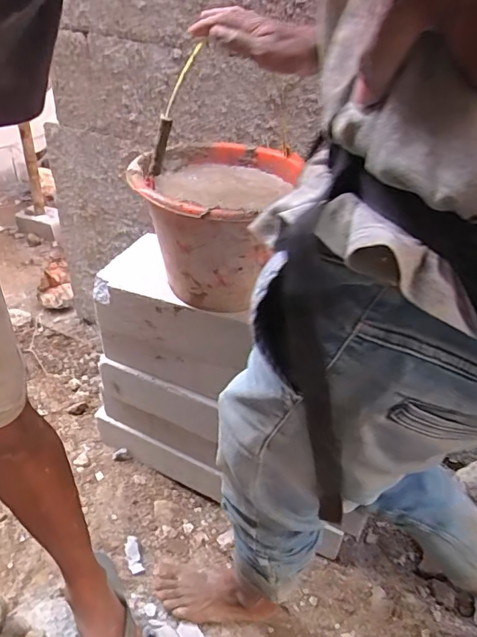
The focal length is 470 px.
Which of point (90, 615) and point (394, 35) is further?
point (90, 615)

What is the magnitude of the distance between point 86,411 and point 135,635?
529 mm

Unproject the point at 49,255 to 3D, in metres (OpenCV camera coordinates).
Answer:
(-0.686, -0.228, 1.707)

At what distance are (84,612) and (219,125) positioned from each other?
34.15 inches

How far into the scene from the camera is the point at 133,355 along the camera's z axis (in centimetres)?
86.7

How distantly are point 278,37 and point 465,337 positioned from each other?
0.40m

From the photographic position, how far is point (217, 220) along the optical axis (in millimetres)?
575

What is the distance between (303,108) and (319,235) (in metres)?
0.64

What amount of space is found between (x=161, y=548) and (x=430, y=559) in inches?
19.97

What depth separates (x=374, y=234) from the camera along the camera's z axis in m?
0.24

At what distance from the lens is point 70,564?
2.243 ft

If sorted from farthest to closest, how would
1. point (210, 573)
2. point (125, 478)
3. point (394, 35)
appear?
point (125, 478), point (210, 573), point (394, 35)

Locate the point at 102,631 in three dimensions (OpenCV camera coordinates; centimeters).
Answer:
(-21.3, 49.0, 72.7)

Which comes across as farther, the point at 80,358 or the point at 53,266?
the point at 53,266

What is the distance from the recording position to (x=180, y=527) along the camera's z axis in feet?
3.06

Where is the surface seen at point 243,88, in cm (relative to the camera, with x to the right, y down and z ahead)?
(0.9, -41.9, 86.3)

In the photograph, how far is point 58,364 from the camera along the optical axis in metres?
1.29

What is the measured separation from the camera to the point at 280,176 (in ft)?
2.39

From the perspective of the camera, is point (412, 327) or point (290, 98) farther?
point (290, 98)

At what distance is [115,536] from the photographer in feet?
2.94

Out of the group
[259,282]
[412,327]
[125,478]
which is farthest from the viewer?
[125,478]

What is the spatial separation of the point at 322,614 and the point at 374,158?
83.1 centimetres

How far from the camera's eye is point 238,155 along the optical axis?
30.22 inches
